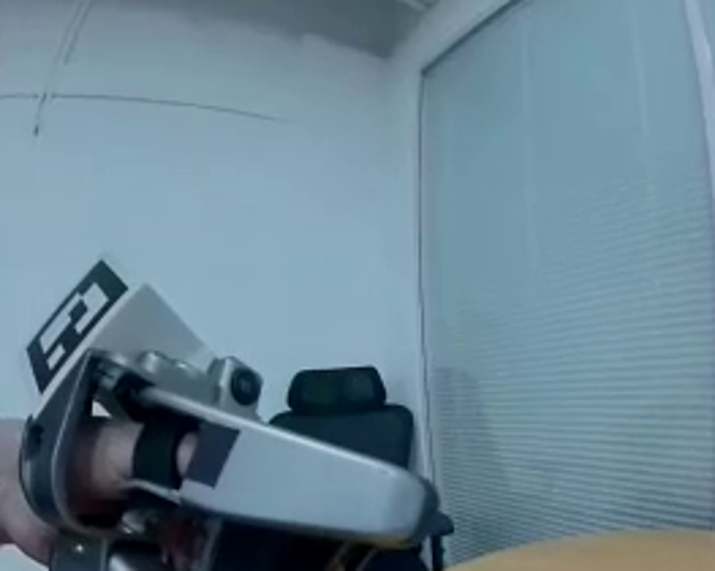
Give the depth of the spot at pixel <512, 357> relative to the camera. Reply in plain English. -> From the lens, the spot at pixel <512, 357> is about 1.17 meters away.
closer to camera: the spot at pixel <485, 450> or the spot at pixel <297, 180>? Reply in plain English. -> Of the spot at pixel <485, 450> and the spot at pixel <297, 180>, the one in front from the camera's view is the spot at pixel <485, 450>.
In this picture, how far from the camera is the spot at pixel <284, 218>? Reply in plain English. -> In this image, the depth of the spot at pixel <284, 218> is roughly 1.78 meters.
What distance separates the spot at pixel <664, 504> from the camera? Reply in plain English. -> From the lens, the spot at pixel <664, 504> is about 0.64 meters away.
camera to the spot at pixel <281, 161> distance pls
Reply in plain English. -> Measured from the camera, the spot at pixel <281, 161> is 1.83 meters away.
What's the 3D distance the spot at pixel <281, 161> to the spot at pixel <330, 235>? Reply in plain English. -> The segment joining the spot at pixel <281, 161> and the spot at pixel <330, 235> has a length of 0.35 meters.
